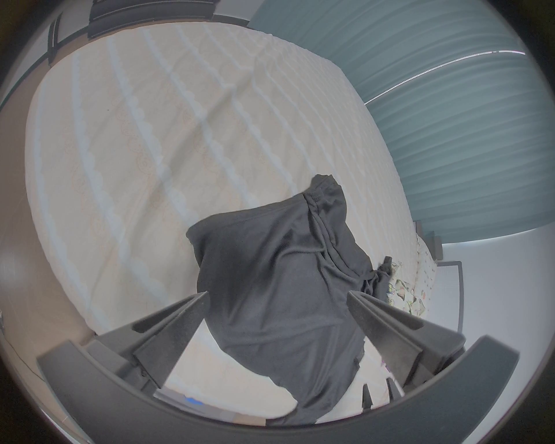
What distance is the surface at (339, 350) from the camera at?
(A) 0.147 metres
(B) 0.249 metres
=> B
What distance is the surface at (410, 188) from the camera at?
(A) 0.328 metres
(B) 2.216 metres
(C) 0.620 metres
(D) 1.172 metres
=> D
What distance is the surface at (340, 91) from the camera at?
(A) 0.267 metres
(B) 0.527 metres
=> B
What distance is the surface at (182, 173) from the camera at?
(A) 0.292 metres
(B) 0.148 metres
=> B
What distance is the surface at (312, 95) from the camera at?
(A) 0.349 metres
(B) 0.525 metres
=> A
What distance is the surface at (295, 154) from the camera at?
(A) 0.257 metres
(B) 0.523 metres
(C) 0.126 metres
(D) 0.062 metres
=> A
